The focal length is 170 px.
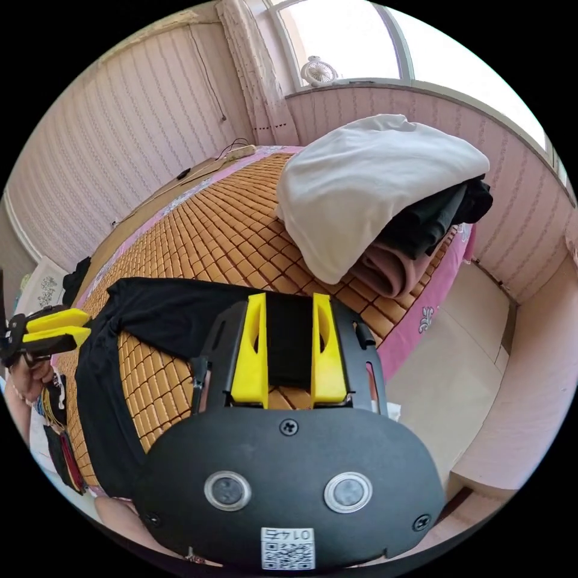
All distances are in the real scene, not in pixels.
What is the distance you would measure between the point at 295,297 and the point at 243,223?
0.795 ft

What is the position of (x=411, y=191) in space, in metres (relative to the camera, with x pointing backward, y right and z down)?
(-0.113, 0.111, -0.093)

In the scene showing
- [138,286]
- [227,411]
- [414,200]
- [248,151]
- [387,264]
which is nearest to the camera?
[227,411]

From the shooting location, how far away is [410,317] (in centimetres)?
19.1

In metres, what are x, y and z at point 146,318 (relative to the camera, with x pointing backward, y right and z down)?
(-0.262, -0.285, 0.048)

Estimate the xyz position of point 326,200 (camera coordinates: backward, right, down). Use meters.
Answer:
(-0.167, 0.040, -0.102)

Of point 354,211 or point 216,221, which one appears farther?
point 216,221

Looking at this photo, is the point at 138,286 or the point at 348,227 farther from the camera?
the point at 138,286

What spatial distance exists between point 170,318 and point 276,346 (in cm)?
20.1

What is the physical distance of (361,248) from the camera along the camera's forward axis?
157mm

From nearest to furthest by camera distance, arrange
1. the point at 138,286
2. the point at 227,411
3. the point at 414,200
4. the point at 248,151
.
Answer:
the point at 227,411, the point at 414,200, the point at 138,286, the point at 248,151

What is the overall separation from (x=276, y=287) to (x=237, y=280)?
0.234 ft

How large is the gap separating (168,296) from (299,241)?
0.877ft

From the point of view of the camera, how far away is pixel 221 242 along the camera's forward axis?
13.24 inches

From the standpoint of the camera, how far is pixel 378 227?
13.7 cm

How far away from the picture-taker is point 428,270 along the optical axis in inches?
8.08

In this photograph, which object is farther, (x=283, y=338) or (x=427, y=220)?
(x=283, y=338)

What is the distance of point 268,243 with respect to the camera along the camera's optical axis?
0.305m

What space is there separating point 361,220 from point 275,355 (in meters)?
0.172

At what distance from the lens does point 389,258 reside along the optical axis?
0.169 metres

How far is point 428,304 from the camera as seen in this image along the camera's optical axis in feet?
0.655

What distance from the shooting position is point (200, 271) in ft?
0.994

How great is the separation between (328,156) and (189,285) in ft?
1.016
